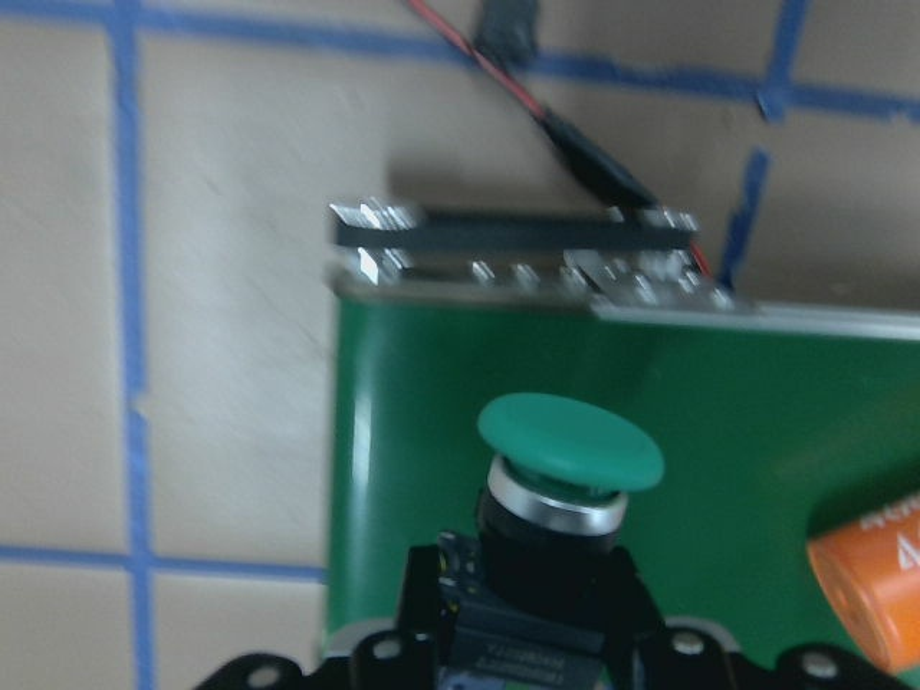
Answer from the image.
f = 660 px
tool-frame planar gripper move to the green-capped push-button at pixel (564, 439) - 0.9cm to the right, then 4.0cm up
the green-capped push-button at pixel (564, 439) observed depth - 14.0cm
